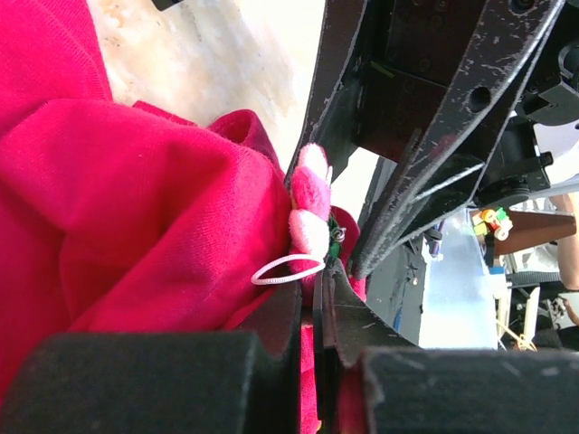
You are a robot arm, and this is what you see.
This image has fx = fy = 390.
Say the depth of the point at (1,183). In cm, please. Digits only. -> 10.7
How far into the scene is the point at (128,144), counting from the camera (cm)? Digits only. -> 10.6
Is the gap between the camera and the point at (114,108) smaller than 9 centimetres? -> no
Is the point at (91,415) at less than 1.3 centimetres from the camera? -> no
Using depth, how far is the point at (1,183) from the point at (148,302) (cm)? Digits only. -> 5.1
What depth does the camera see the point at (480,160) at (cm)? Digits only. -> 16.9
